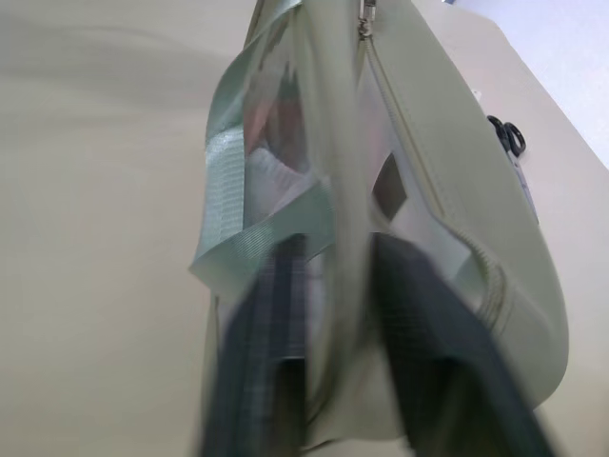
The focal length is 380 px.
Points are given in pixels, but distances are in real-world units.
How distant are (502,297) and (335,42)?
89 millimetres

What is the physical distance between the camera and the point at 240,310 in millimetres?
67

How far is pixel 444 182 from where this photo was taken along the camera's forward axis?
4.61 inches

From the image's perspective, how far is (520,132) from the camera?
0.544m

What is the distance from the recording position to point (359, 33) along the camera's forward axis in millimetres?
131

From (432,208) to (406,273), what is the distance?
44 mm

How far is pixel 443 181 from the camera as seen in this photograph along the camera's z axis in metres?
0.117

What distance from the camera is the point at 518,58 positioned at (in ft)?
2.405

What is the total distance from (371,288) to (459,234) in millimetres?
39

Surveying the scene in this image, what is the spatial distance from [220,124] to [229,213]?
5.6 cm

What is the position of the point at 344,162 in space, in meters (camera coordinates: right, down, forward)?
(0.011, -0.017, 0.096)

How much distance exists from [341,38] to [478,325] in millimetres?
97

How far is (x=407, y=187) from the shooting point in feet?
0.371

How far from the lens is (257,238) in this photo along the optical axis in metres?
0.121

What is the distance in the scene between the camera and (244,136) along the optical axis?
18.1 centimetres

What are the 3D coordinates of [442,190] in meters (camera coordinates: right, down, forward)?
(0.043, -0.011, 0.114)

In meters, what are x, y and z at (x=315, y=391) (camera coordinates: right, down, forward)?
(0.003, 0.032, 0.073)

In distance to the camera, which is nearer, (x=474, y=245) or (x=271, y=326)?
(x=271, y=326)

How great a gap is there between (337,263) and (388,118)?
61 mm
